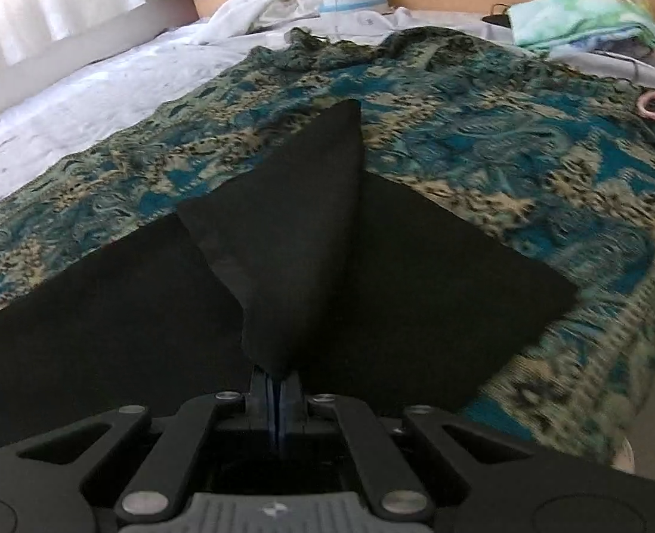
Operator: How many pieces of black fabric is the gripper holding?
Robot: The gripper is holding one piece of black fabric.
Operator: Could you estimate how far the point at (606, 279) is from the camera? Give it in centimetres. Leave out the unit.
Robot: 18.6
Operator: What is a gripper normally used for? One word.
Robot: Grasping
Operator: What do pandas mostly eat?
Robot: Bamboo
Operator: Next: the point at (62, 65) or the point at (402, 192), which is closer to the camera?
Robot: point at (402, 192)
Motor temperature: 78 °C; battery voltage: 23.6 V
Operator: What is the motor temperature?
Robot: 78 °C
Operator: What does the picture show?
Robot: A gripper is pinching a piece of black fabric above a bed covered with a blue and beige paisley cloth and a white sheet.
